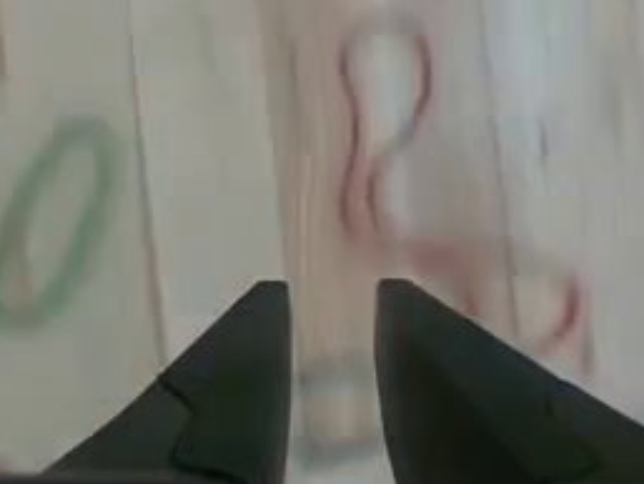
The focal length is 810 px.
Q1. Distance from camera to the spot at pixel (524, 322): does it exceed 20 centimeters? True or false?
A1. true

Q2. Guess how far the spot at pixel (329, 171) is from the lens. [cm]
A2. 28.2

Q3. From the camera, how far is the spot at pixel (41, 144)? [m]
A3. 0.271

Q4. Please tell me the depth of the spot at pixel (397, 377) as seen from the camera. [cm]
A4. 9.8

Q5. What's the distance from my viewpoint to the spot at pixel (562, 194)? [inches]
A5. 11.5

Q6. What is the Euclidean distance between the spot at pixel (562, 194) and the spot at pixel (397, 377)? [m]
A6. 0.210

